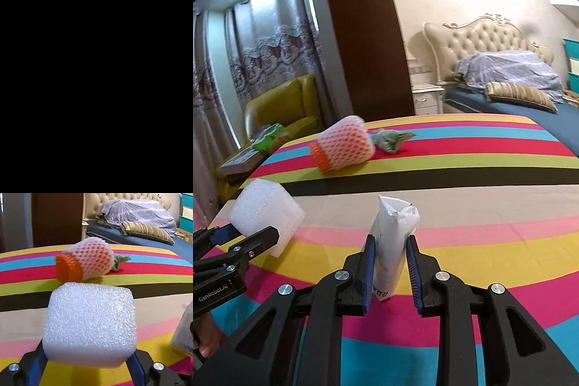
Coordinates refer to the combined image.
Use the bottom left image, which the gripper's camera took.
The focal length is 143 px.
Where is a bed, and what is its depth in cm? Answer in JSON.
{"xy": [189, 249], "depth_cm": 127.5}
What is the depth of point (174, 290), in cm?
27.0
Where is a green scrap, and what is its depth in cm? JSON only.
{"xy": [120, 260], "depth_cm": 30.9}
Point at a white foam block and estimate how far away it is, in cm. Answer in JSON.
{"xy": [90, 324], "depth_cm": 9.7}
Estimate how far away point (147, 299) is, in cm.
23.9
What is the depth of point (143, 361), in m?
0.082
